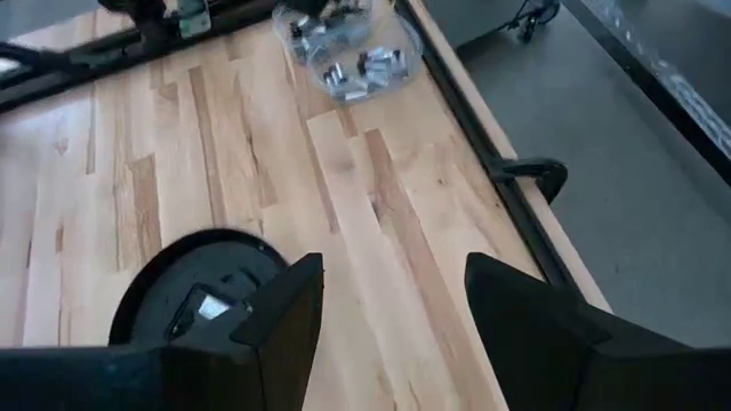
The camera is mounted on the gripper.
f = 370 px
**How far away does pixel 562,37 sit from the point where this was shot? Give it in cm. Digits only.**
143

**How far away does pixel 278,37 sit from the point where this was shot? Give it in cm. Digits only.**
58

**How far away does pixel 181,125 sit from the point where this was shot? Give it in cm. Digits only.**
54

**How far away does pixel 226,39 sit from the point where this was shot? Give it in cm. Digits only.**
60

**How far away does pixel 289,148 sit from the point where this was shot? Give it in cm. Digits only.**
49

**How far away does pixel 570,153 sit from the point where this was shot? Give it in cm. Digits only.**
122

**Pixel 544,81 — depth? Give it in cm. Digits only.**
136

